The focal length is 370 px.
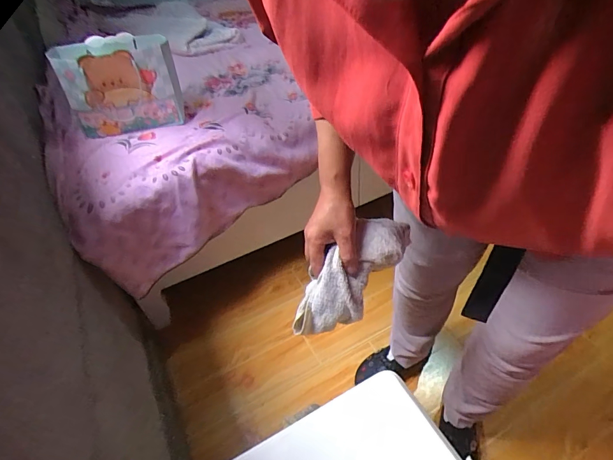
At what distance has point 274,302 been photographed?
4.032 feet

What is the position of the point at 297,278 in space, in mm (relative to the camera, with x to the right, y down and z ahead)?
(-30, 167, 1282)

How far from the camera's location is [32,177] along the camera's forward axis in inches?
26.28

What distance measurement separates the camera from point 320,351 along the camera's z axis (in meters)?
1.08

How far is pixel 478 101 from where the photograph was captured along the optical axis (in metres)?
0.18

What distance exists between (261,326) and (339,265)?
0.74 meters

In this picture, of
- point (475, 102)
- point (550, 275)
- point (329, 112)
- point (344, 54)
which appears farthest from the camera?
point (550, 275)

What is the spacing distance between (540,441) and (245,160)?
0.96 m

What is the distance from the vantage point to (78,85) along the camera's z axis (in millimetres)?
784

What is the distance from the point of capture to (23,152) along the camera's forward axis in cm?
67.3

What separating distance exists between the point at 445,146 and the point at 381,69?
0.07 m

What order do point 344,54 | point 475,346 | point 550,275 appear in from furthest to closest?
point 475,346
point 550,275
point 344,54

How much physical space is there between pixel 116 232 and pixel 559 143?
0.78 meters

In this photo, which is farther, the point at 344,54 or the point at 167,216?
the point at 167,216

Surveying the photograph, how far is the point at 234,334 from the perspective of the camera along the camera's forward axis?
3.789 feet

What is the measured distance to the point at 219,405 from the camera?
0.99 m

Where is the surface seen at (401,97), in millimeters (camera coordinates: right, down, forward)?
(57, -80, 224)

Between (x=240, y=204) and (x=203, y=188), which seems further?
(x=240, y=204)

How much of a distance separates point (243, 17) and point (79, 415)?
1.75 metres

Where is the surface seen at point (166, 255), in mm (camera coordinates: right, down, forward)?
(-344, 64, 919)

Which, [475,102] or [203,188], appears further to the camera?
[203,188]

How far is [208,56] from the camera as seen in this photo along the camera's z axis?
52.79 inches

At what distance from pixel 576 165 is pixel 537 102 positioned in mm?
38
